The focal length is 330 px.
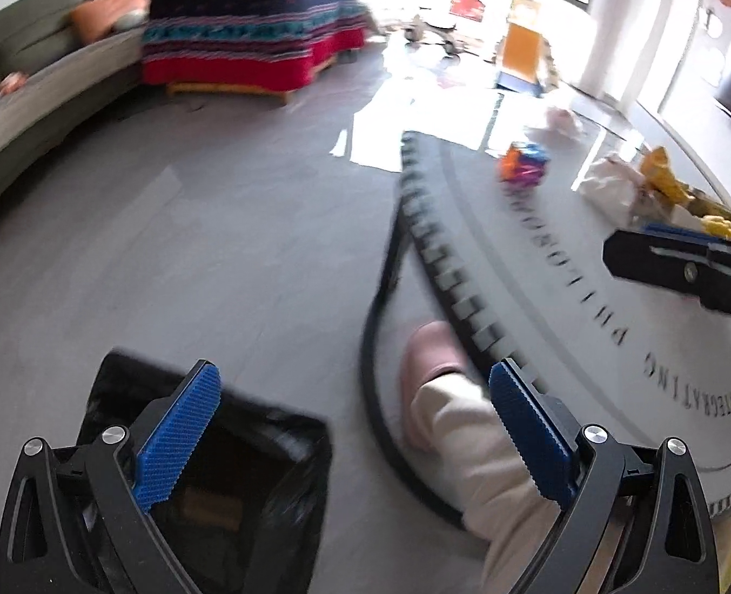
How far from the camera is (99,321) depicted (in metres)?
0.57

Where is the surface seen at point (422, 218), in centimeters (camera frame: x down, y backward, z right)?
(-6.0, -24.9, 4.4)

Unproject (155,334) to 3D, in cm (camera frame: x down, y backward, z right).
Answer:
(8.2, -58.4, -42.7)

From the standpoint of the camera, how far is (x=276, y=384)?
57.2cm

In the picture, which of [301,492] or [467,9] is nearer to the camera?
[301,492]

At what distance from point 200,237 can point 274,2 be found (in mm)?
903

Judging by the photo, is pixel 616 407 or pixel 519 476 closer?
pixel 616 407

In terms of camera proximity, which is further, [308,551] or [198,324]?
[198,324]

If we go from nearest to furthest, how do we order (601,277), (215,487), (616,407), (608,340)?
(616,407)
(608,340)
(601,277)
(215,487)

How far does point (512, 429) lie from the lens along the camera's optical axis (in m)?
0.09

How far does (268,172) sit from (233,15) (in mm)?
723

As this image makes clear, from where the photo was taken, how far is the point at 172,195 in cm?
82.1

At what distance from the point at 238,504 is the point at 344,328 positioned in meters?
0.39

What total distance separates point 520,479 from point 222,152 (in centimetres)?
114.0

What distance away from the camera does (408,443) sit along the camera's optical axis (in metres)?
0.54

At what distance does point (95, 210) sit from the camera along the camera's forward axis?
0.76 m

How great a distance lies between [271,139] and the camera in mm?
1032

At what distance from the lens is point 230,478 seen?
40.7 cm

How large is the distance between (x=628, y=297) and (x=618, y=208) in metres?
0.15

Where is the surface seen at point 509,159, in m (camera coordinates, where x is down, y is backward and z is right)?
(-0.138, -0.297, 0.148)

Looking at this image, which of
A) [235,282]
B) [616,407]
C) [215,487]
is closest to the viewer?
[616,407]

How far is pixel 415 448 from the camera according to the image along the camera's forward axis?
530mm

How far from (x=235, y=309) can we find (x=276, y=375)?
0.558 ft
